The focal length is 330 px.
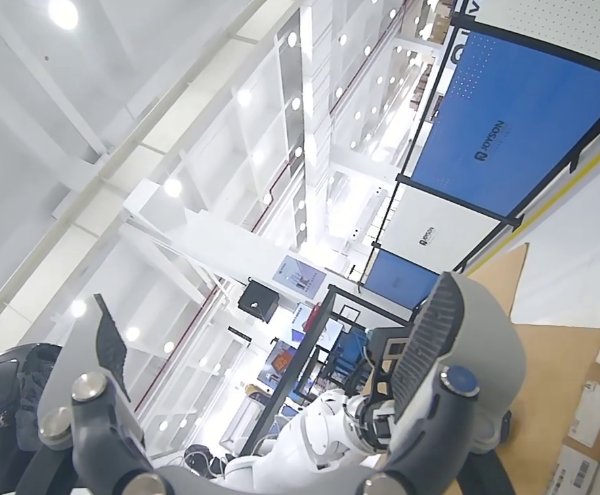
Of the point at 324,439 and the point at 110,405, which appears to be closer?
the point at 110,405

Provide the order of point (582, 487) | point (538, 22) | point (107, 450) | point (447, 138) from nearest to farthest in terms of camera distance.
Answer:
point (107, 450) < point (582, 487) < point (538, 22) < point (447, 138)

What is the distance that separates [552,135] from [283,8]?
4360 millimetres

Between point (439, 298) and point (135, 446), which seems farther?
point (439, 298)

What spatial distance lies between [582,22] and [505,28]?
381mm

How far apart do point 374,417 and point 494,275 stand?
0.305 m

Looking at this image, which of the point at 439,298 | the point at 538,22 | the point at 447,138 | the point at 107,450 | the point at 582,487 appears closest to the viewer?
the point at 107,450

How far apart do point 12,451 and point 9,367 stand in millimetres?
140

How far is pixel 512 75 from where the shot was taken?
2090 mm

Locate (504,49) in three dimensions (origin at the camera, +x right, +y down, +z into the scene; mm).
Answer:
(1244, -1194, 1987)

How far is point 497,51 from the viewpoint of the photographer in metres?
2.012

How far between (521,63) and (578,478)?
7.843 feet

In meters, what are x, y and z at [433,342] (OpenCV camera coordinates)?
(0.034, 0.025, 0.085)

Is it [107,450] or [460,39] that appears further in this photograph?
[460,39]

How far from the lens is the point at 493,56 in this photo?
2.041m

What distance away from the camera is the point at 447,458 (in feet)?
0.207

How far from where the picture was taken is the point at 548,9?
174.1 centimetres

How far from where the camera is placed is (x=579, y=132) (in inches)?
85.87

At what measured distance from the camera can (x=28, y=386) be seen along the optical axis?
0.539 m

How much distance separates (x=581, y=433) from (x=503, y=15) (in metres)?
2.305

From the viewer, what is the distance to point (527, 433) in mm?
354

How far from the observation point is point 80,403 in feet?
0.232

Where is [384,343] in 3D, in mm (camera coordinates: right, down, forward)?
(108, 125, 419)
